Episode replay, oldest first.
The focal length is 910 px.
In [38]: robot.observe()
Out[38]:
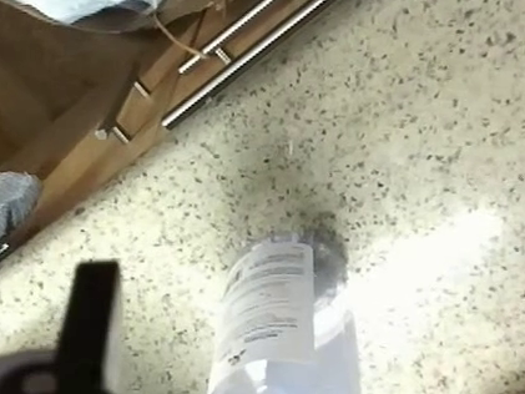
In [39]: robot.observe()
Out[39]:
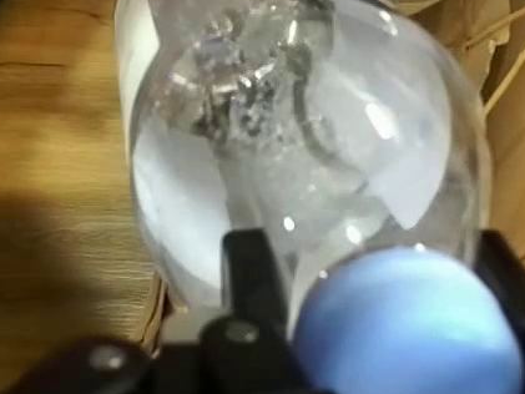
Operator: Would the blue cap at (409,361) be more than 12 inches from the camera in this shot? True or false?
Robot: False.
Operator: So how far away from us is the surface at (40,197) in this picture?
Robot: About 41.5 inches.
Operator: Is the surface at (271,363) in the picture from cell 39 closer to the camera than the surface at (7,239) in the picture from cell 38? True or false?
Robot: True.
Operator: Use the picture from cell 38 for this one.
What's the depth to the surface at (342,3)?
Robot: About 21.1 inches.
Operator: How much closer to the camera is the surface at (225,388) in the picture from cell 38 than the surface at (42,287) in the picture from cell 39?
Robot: 22.4 inches.
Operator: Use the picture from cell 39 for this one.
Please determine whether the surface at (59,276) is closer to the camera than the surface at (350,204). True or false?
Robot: False.
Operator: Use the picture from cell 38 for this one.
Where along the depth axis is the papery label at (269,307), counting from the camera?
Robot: About 19.5 inches.
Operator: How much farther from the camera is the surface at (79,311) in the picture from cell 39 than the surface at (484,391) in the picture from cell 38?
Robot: 14.9 inches.
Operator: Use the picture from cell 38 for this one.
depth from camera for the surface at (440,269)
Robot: About 23.4 inches.
